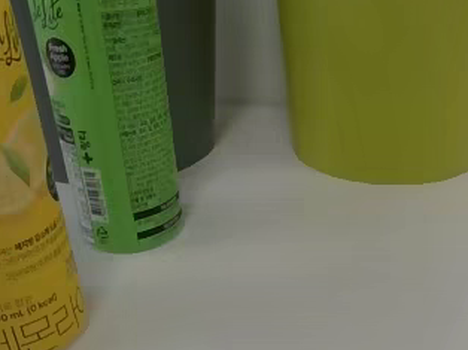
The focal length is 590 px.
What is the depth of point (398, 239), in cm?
36.9
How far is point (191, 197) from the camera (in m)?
0.420
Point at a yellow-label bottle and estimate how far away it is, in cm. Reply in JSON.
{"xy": [2, 201], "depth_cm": 22.7}
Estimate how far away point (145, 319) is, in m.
0.300
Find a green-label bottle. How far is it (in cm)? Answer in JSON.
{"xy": [102, 76], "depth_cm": 29.5}
